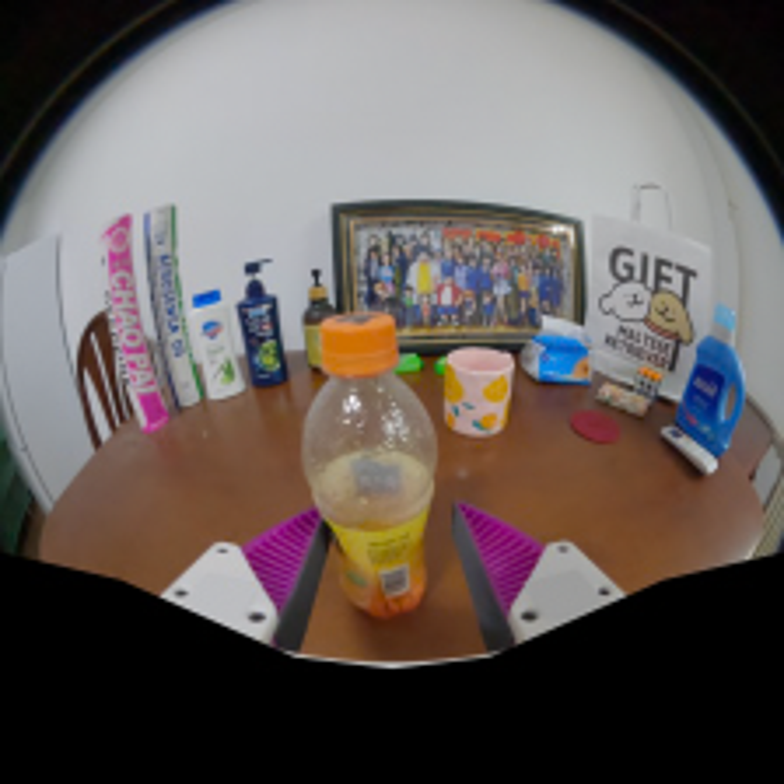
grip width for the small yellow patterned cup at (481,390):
82 millimetres
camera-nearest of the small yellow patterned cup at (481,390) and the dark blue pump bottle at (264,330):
the small yellow patterned cup
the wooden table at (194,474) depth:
336 millimetres
